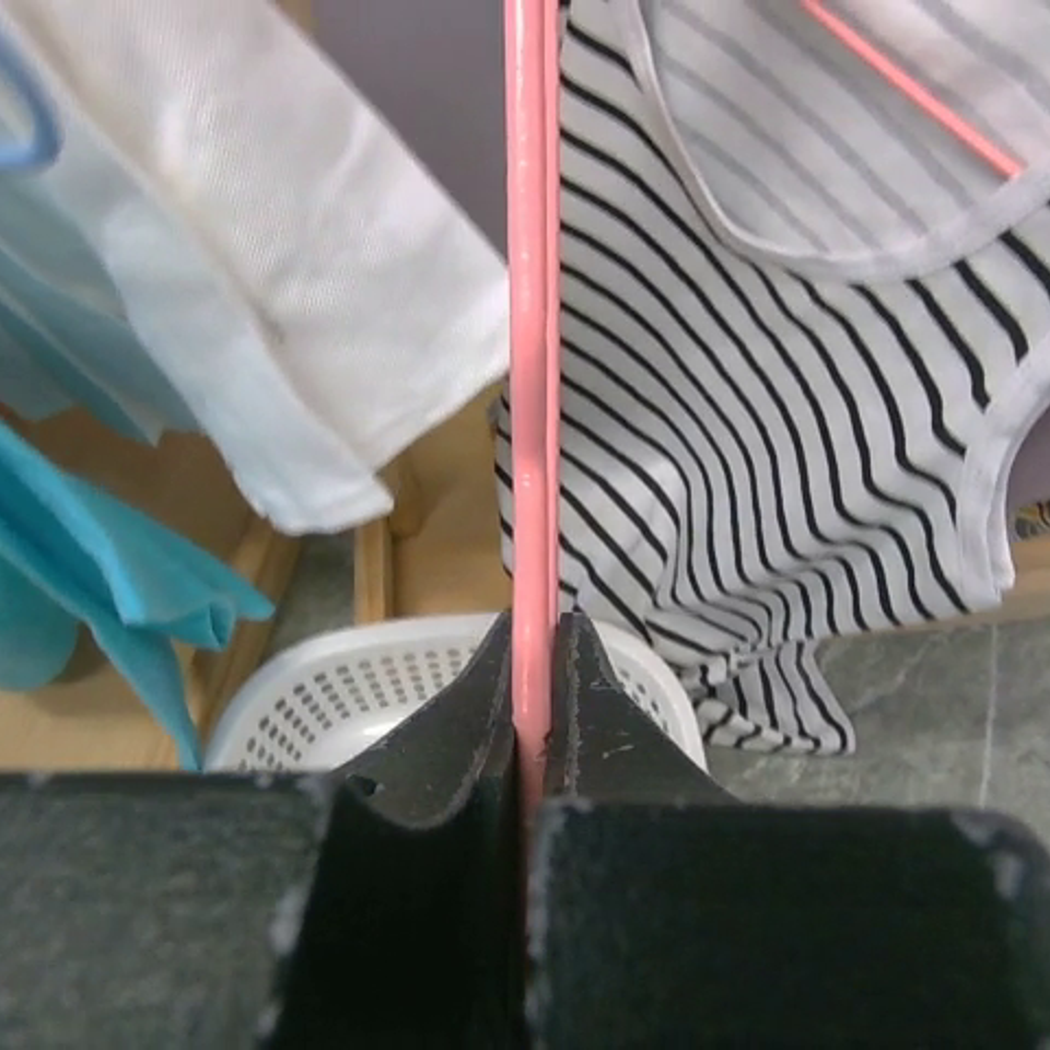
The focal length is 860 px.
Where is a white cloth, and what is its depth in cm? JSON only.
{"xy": [257, 162], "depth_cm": 21.2}
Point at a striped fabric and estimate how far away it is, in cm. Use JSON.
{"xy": [821, 322], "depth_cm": 31.5}
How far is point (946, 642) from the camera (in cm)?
54.8
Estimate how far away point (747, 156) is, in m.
0.31
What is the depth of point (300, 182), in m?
0.22
